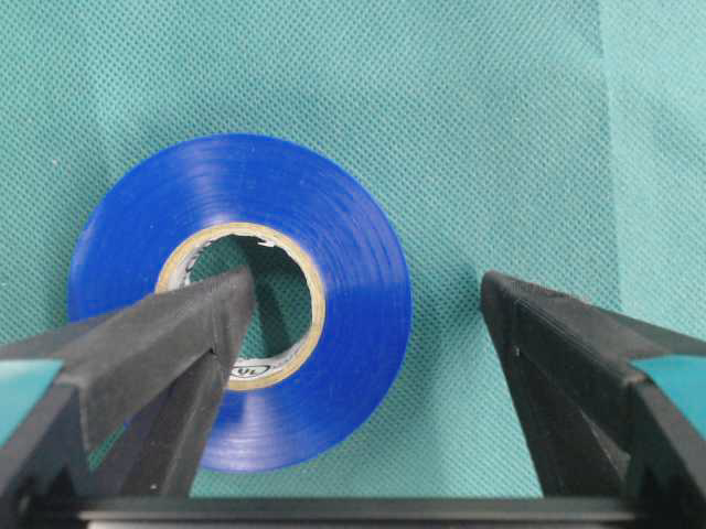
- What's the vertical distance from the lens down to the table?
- about 164 mm
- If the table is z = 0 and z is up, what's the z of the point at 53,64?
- about 0 mm
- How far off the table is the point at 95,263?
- about 19 mm
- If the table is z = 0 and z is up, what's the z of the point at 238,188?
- about 18 mm
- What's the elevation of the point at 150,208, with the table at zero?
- about 19 mm
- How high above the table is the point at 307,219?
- about 18 mm
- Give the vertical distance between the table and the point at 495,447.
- about 0 mm
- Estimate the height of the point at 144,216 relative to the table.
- about 19 mm
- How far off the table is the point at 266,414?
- about 19 mm
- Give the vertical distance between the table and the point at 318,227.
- about 18 mm
